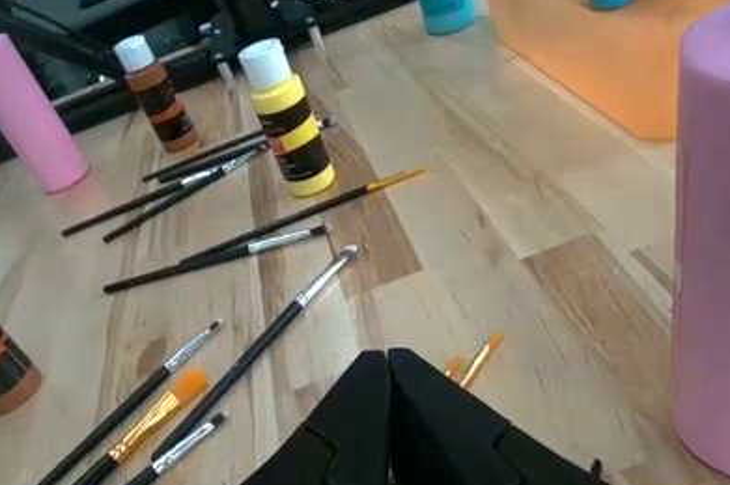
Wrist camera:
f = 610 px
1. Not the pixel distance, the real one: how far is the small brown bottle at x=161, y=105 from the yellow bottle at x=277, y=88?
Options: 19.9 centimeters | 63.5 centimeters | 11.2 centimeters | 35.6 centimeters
19.9 centimeters
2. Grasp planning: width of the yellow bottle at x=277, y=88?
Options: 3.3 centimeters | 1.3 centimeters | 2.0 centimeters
3.3 centimeters
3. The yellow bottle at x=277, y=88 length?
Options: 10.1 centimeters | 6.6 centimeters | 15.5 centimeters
10.1 centimeters
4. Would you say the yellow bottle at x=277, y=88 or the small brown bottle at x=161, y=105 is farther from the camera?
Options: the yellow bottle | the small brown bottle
the small brown bottle
